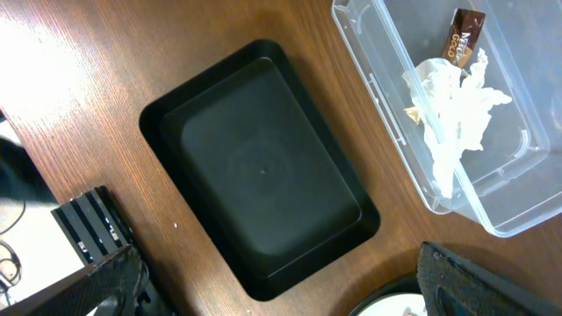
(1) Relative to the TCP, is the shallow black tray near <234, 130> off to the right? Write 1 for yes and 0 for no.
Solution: 0
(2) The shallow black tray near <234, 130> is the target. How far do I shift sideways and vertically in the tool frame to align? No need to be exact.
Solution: 6 centimeters left, then 5 centimeters down
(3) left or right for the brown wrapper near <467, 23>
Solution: Right
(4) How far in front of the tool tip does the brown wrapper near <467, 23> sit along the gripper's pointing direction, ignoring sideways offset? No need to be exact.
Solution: Roughly 32 centimeters
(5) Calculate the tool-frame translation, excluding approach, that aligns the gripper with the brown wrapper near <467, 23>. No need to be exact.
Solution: 23 centimeters right, then 7 centimeters up
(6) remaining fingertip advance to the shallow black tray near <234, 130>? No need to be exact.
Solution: Roughly 27 centimeters
